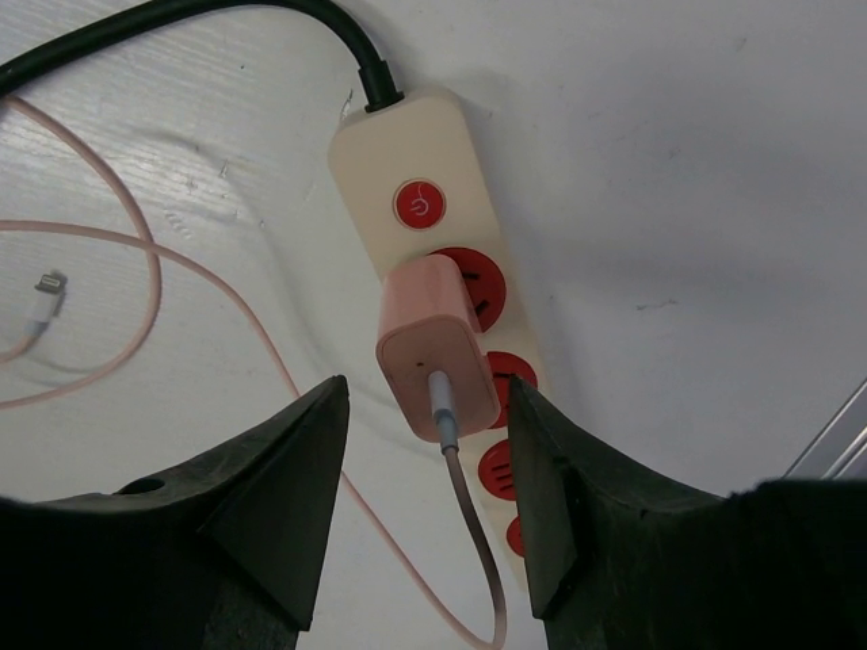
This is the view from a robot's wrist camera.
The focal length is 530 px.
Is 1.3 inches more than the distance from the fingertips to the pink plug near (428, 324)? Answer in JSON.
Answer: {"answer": true}
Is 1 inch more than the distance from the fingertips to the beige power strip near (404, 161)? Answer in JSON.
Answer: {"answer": false}
